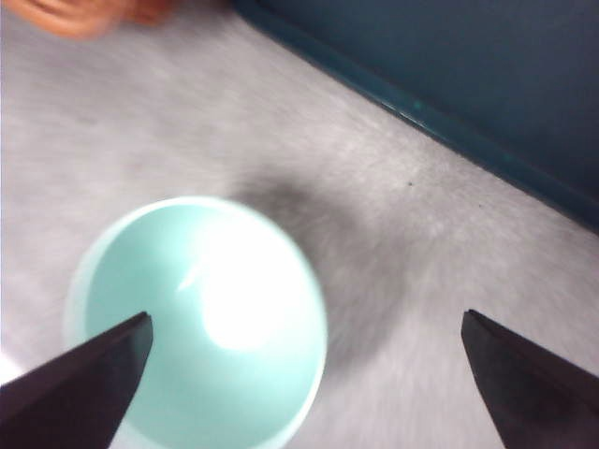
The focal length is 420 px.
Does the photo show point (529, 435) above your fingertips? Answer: No
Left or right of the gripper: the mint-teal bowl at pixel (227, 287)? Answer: Left
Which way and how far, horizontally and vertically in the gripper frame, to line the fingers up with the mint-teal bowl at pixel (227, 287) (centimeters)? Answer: 4.5 cm to the left, then 4.7 cm down
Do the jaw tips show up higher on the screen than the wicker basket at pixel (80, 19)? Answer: No
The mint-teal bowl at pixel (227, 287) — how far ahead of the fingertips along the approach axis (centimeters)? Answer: 10.3 cm
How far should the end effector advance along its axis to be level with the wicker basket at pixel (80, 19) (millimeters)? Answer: 101 mm
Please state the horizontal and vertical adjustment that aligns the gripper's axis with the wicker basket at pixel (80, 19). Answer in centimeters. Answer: 10.0 cm to the left, then 8.9 cm up
